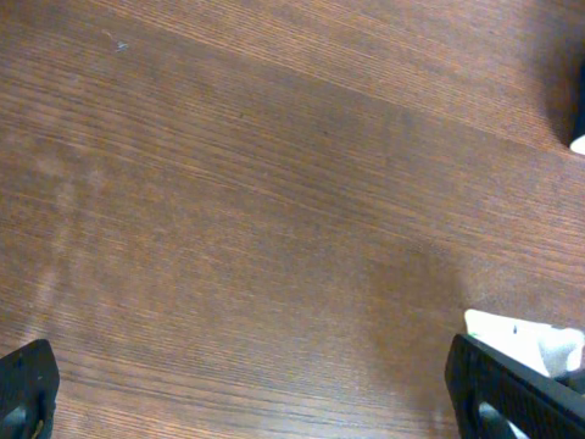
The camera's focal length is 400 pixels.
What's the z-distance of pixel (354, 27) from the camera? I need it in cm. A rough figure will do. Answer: Its depth is about 33 cm.
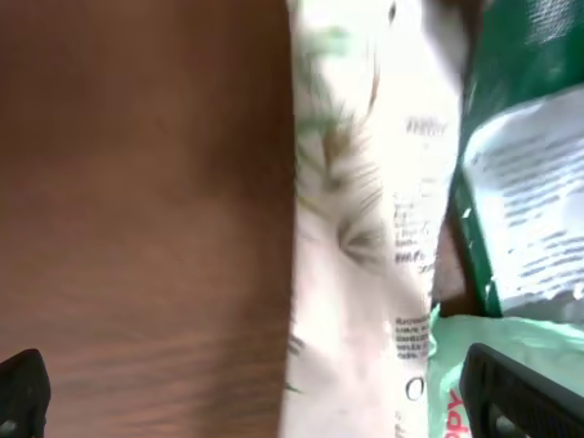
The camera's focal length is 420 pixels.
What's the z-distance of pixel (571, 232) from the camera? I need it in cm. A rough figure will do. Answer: Its depth is about 16 cm.
